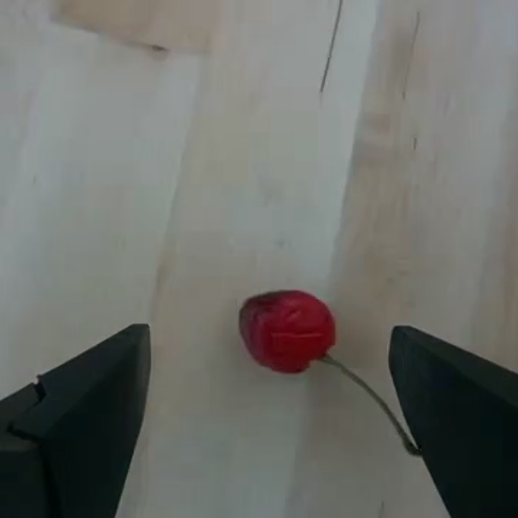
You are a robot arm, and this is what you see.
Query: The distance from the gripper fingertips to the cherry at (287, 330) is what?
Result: 0.006 metres
